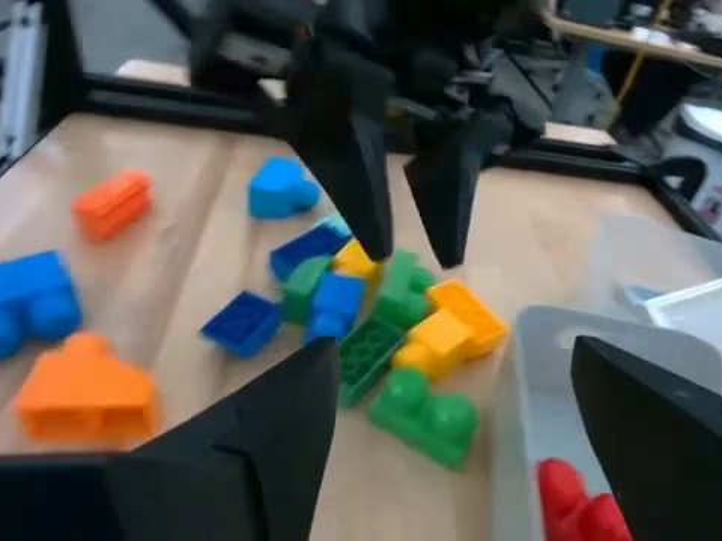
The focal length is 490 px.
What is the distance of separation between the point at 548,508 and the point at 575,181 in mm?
479

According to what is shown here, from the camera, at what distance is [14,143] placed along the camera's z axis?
0.487 m

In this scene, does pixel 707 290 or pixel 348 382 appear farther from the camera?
pixel 707 290

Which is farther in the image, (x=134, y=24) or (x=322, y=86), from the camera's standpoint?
(x=134, y=24)

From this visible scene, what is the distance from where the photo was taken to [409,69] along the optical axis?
0.717ft

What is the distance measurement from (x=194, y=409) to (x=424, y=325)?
0.155m

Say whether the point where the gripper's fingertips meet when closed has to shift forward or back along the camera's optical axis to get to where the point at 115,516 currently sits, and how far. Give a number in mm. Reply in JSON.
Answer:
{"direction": "back", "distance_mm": 68}

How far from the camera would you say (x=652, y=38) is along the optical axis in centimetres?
190.4

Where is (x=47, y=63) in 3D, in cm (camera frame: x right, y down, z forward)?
(-31.5, -20.9, 52.5)

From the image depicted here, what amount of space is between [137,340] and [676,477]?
0.334m

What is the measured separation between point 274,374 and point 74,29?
59.2 centimetres

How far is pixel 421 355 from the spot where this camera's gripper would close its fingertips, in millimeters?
217

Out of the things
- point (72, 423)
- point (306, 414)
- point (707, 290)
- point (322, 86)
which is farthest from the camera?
point (707, 290)

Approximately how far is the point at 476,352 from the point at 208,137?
1.292ft

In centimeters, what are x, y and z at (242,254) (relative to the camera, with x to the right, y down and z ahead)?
(-9.7, -1.3, 41.9)

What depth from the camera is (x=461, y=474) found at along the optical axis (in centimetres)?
28.7

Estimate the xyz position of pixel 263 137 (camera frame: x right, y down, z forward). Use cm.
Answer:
(-11.2, -15.6, 58.5)

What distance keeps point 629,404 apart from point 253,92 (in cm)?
19.6

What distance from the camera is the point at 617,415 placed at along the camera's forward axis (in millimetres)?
83

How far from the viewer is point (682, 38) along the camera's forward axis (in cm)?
198.1

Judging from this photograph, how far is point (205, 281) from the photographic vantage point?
1.280 feet

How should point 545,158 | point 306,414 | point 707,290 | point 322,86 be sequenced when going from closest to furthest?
point 306,414, point 322,86, point 707,290, point 545,158

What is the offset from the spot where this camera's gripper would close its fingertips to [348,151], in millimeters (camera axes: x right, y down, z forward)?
(-26, -67, 89)

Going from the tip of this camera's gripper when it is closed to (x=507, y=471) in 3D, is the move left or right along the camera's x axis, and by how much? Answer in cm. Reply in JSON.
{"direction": "right", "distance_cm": 5.6}

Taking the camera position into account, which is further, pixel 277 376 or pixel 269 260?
pixel 269 260

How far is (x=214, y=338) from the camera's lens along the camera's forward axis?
1.057 ft

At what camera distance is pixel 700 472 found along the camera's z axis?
0.203 feet
